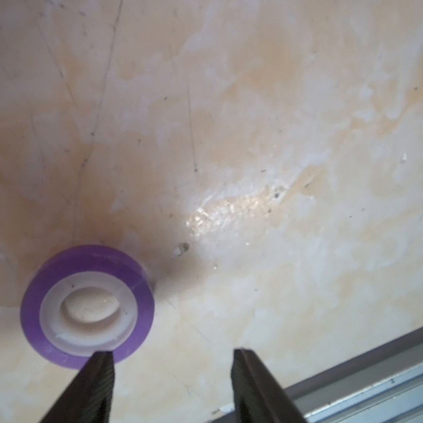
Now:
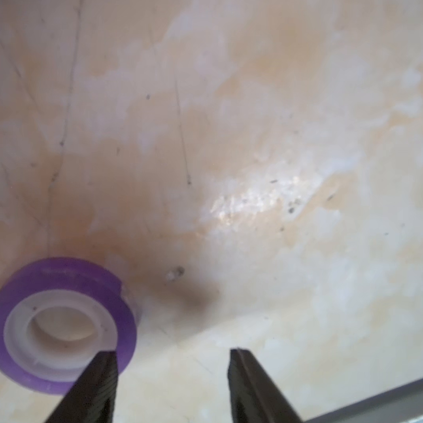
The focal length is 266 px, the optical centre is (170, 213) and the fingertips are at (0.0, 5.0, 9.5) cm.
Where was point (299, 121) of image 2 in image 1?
[283, 123]
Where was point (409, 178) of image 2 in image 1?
[366, 171]
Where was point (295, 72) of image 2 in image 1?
[279, 83]
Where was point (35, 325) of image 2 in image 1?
[64, 303]
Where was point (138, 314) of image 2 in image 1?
[153, 291]
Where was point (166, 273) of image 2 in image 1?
[174, 248]
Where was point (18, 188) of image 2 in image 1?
[53, 171]
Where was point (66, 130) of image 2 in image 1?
[97, 123]
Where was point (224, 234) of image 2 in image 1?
[223, 215]
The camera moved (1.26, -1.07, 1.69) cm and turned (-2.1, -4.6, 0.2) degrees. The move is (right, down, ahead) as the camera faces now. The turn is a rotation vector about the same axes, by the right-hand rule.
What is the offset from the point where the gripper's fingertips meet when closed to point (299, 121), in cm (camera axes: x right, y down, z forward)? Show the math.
Match in image 1: (283, 123)
Lens distortion: small
Without the rotation = (283, 123) rotated by (2.1, 4.6, -0.2) degrees = (311, 108)
Parallax in y = 108 − 121 = -13 px
Pixels from centre = 108 − 213 = -105 px
Depth = (focal length × move down − pixels from centre × move ahead) / parallax = (266 × (-1.07) − (-105) × 1.69) / (-13) = (-284.62 − (-177.45)) / (-13) = -107.17 / (-13) = 8.2 cm
Right of the camera ≈ 3.9 cm
Down from the camera ≈ -2.7 cm
From the fingertips = (right, down, depth) − fingertips = (3.9, -2.7, 8.2) − (0.0, 5.0, 9.5) = (3.9, -7.7, -1.3) cm
If I closed now, would that point be between the fingertips? no
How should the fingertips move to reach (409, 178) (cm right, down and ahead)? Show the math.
Match in image 1: (366, 171)
Lens distortion: small
Without the rotation = (366, 171) rotated by (2.1, 4.6, -0.2) degrees = (402, 157)
Parallax in y = 157 − 178 = -21 px
Pixels from centre = 157 − 213 = -56 px
Depth = (focal length × move down − pixels from centre × move ahead) / parallax = (266 × (-1.07) − (-56) × 1.69) / (-21) = (-284.62 − (-94.64)) / (-21) = -189.98 / (-21) = 9.0 cm
Right of the camera = (x − centre x) × depth / focal length = (409 − 170) × 9.0 / 266 = 8.1 cm
Down from the camera = (y − centre y) × depth / focal length = (178 − 213) × 9.0 / 266 = -1.2 cm
From the fingertips = (right, down, depth) − fingertips = (8.1, -1.2, 9.0) − (0.0, 5.0, 9.5) = (8.1, -6.2, -0.5) cm
If I closed now, would that point be between the fingertips? no
